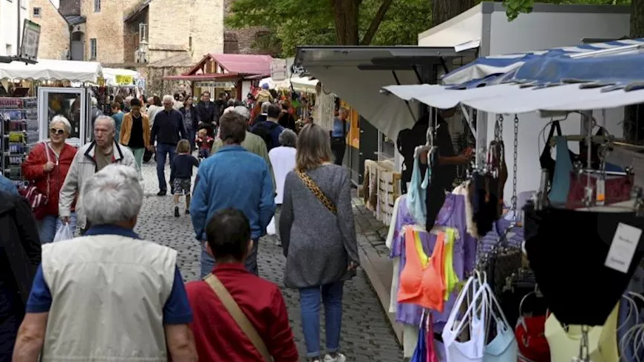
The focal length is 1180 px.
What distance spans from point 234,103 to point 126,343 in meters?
27.0

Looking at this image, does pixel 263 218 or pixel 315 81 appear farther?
pixel 315 81

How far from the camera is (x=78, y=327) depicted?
13.5 feet

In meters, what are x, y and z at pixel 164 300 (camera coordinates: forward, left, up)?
(4.20, 0.56, -0.43)

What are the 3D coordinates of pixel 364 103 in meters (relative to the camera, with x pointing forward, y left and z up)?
(13.63, -0.49, 0.90)

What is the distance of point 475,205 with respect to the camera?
606 cm

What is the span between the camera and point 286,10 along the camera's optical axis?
28527 mm

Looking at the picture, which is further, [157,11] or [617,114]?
[157,11]

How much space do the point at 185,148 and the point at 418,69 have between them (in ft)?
18.1

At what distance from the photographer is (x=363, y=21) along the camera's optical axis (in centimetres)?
3633

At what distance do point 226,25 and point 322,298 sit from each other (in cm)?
2405

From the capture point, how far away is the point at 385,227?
55.7 feet

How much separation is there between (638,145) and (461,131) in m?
5.62

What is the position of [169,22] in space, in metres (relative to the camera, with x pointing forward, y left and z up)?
(71.14, 9.21, 9.59)

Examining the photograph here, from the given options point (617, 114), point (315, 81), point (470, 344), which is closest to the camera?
point (470, 344)

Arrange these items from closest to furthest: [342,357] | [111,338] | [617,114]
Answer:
[111,338]
[342,357]
[617,114]

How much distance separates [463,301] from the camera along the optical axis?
17.5ft

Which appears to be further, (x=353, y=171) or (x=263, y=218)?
(x=353, y=171)

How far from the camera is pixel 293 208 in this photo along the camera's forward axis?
8173mm

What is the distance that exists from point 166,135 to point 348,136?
396 cm

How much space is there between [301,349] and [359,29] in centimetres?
2839

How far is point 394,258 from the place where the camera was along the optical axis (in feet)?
22.1

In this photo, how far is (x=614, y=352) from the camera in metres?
4.49
